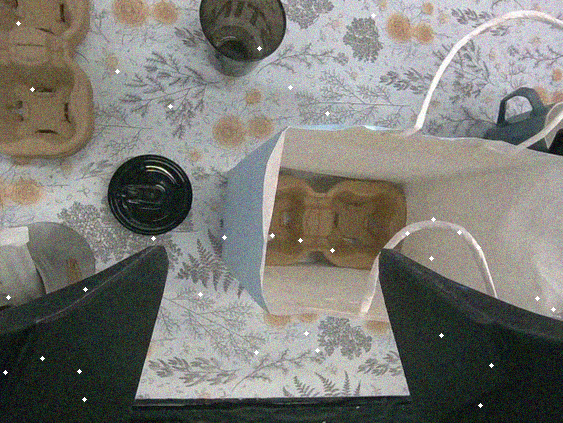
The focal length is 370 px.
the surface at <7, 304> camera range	323 millimeters
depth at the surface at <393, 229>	453 millimeters
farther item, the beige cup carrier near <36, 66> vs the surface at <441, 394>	the beige cup carrier near <36, 66>
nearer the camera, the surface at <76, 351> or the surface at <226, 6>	the surface at <76, 351>
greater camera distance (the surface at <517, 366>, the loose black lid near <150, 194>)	the loose black lid near <150, 194>
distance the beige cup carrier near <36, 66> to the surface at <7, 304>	230 millimeters
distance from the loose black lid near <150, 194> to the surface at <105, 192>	58 millimeters
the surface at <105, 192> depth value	429 millimeters
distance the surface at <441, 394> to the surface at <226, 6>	438 millimeters
